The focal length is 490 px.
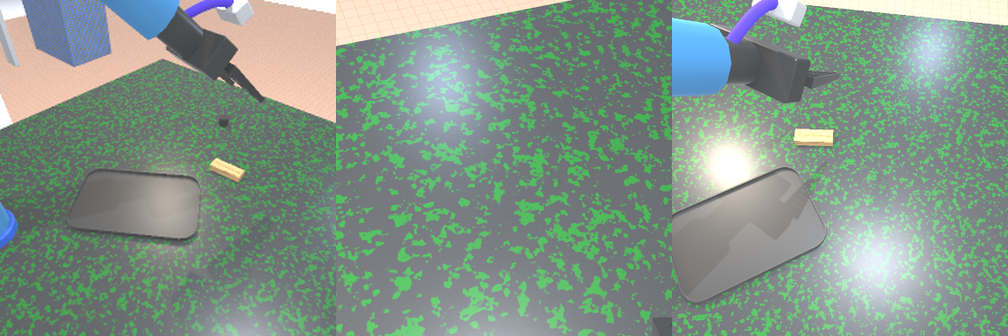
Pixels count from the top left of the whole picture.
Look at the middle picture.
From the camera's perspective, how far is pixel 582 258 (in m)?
0.36

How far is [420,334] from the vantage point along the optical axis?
1.049ft

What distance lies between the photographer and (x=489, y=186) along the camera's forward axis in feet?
1.27

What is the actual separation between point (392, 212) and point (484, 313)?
4.02 inches

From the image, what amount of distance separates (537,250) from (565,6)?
0.961 feet

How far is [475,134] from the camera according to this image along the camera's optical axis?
418 millimetres

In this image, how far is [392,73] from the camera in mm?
452

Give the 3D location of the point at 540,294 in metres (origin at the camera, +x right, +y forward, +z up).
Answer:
(0.026, 0.340, -0.088)

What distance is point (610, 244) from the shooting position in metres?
0.37

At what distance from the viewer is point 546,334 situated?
32.4 centimetres

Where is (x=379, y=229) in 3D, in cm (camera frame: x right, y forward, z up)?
(-9.0, 36.1, -4.4)

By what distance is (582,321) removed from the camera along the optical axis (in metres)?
0.33

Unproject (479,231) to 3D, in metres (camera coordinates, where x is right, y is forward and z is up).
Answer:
(-0.018, 0.365, -0.047)

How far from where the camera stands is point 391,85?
44.3 centimetres
